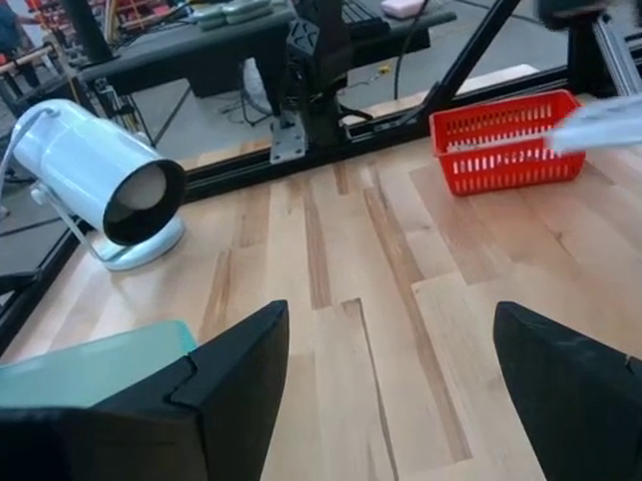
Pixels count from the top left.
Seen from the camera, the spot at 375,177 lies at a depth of 62.3cm.
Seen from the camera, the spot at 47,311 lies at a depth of 55.4cm.
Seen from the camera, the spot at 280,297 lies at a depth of 45.2cm.
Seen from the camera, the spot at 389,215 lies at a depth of 52.4cm.
